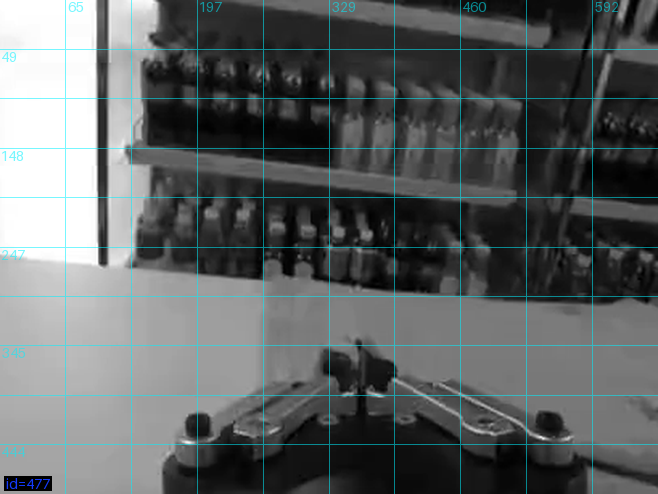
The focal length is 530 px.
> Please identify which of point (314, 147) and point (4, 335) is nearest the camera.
Between point (314, 147) and point (4, 335), the one closer to the camera is point (4, 335).
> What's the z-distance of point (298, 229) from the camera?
Point (298, 229) is at a depth of 50 in.
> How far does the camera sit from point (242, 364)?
The z-distance from the camera to point (242, 364) is 14 in.
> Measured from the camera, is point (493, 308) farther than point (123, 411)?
Yep
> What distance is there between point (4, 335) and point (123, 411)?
The direct distance between point (4, 335) and point (123, 411) works out to 4 in.
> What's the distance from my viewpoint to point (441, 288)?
The range from the camera to point (441, 288) is 52 in.
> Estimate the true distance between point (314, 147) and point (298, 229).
Taking depth into account, point (314, 147) and point (298, 229) are 8 in apart.
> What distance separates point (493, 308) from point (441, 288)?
Point (493, 308) and point (441, 288) are 33 in apart.
